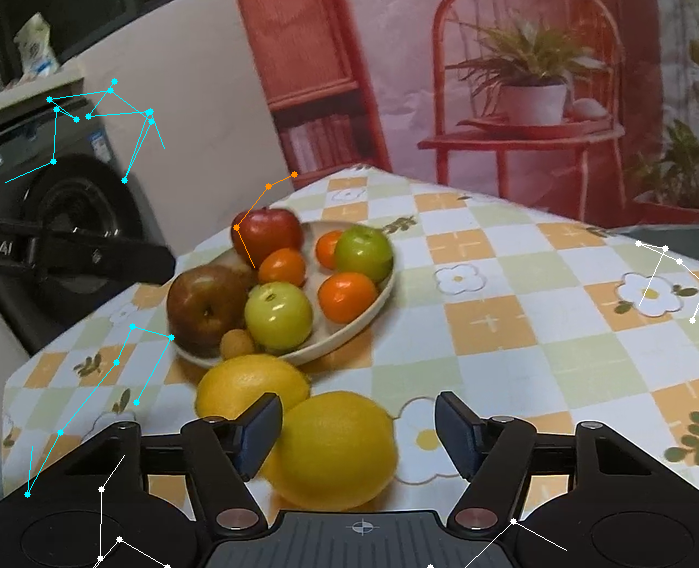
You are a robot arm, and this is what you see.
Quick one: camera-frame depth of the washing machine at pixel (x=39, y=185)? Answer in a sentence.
The estimated depth of the washing machine at pixel (x=39, y=185) from the camera is 31.4 inches.
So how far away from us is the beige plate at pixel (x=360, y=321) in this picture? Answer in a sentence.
The distance from the camera to the beige plate at pixel (x=360, y=321) comes out to 10.3 inches.
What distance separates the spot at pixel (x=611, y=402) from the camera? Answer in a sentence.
The estimated depth of the spot at pixel (x=611, y=402) from the camera is 7.4 inches.
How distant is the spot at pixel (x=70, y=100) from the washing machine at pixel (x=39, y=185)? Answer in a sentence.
The spot at pixel (x=70, y=100) lies at a distance from the washing machine at pixel (x=39, y=185) of about 14.3 inches.
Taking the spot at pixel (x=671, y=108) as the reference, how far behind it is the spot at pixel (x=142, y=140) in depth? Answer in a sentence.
Taking the spot at pixel (x=671, y=108) as the reference, the spot at pixel (x=142, y=140) is farther away by 18.9 inches.
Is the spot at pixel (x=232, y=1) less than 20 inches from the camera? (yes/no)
No
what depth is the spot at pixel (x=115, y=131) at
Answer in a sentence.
Measured from the camera, the spot at pixel (x=115, y=131) is 42.9 inches away.
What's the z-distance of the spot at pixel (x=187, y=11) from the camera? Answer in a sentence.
From the viewpoint of this photo, the spot at pixel (x=187, y=11) is 34.8 inches away.
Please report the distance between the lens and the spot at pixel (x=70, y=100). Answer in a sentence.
The estimated depth of the spot at pixel (x=70, y=100) from the camera is 37.5 inches.
